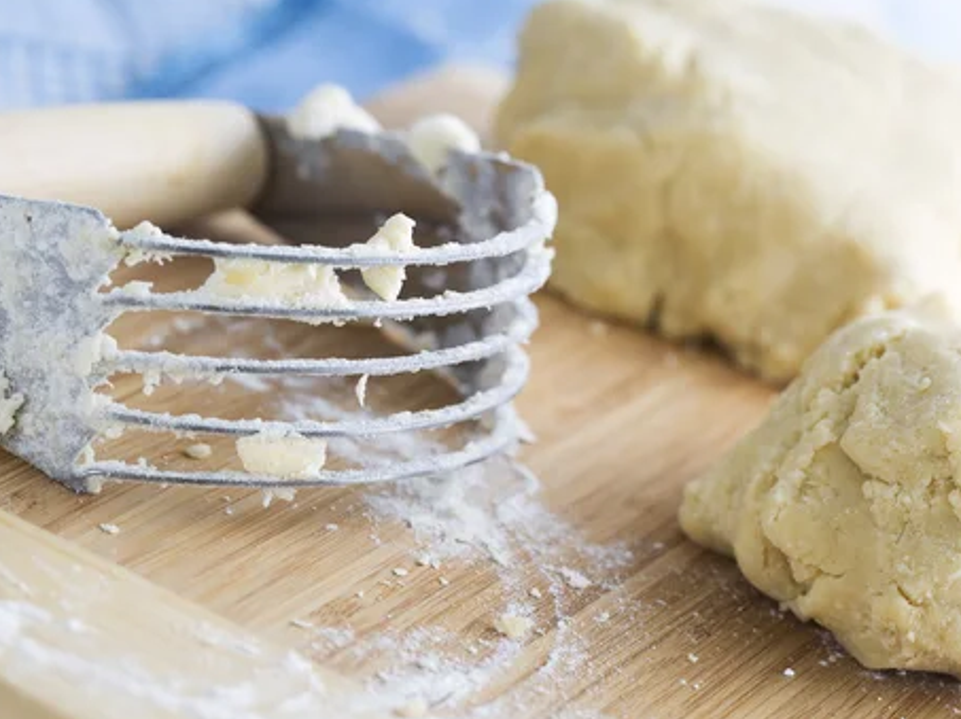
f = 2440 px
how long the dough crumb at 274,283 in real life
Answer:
close to 2.2 centimetres
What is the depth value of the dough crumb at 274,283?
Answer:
Approximately 38.8 centimetres.
